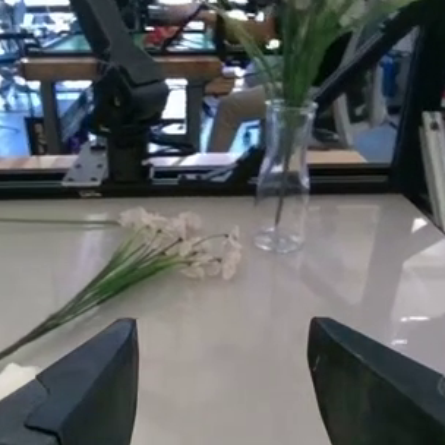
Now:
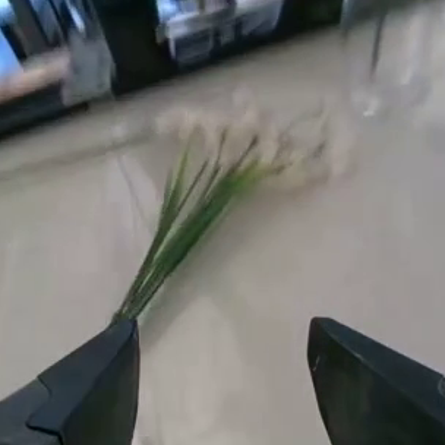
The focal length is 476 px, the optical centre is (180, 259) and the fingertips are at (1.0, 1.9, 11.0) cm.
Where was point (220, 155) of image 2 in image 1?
[154, 242]
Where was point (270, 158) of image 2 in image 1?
[185, 253]
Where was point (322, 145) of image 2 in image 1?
[222, 257]
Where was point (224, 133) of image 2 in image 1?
[160, 229]
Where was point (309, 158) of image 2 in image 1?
[212, 262]
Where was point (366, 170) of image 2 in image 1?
[250, 282]
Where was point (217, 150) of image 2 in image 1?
[153, 238]
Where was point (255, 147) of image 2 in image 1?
[179, 243]
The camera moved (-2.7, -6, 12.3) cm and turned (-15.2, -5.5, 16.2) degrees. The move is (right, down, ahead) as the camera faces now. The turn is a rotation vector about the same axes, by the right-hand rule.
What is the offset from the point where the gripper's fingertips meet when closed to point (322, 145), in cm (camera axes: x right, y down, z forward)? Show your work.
Same point in image 1: (222, 257)
Lens distortion: small
With the camera's turn undone = (222, 257) rotated by (15.2, 5.5, -16.2) degrees = (250, 109)
Shift in x = 250 − 322 = -72 px
Pixels from centre = 250 − 180 = 70 px
Depth = (focal length × move right − pixels from centre × move ahead) ÷ shift = (476 × (-2.7) − 70 × 12.3) ÷ (-72) = (-1285.2 − 861) ÷ (-72) = -2146.2 ÷ (-72) = 29.8 cm
Right of the camera = (x − centre x) × depth ÷ focal length = (322 − 180) × 29.8 ÷ 476 = 8.9 cm
Down from the camera = (y − centre y) × depth ÷ focal length = (145 − 259) × 29.8 ÷ 476 = -7.1 cm
Offset = (right, down, depth) − fingertips = (8.9, -7.1, 29.8) − (1.0, 1.9, 11.0) = (7.9, -9.0, 18.8) cm
Is that point where the fingertips would close? no
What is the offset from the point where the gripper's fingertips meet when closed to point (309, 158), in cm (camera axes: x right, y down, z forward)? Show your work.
Same point in image 1: (212, 262)
Lens distortion: small
With the camera's turn undone = (212, 262) rotated by (15.2, 5.5, -16.2) degrees = (241, 117)
Shift in x = 241 − 309 = -68 px
Pixels from centre = 241 − 180 = 61 px
Depth = (focal length × move right − pixels from centre × move ahead) ÷ shift = (476 × (-2.7) − 61 × 12.3) ÷ (-68) = (-1285.2 − 750.3) ÷ (-68) = -2035.5 ÷ (-68) = 29.9 cm
Right of the camera = (x − centre x) × depth ÷ focal length = (309 − 180) × 29.9 ÷ 476 = 8.1 cm
Down from the camera = (y − centre y) × depth ÷ focal length = (158 − 259) × 29.9 ÷ 476 = -6.3 cm
Offset = (right, down, depth) − fingertips = (8.1, -6.3, 29.9) − (1.0, 1.9, 11.0) = (7.1, -8.2, 18.9) cm
Is that point where the fingertips would close? no
